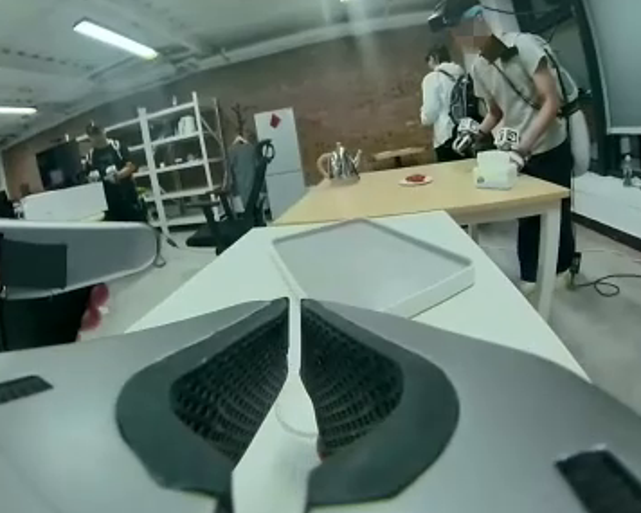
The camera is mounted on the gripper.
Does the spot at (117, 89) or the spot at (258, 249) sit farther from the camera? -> the spot at (117, 89)
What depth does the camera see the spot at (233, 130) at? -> approximately 378 centimeters
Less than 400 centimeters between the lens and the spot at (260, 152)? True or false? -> true
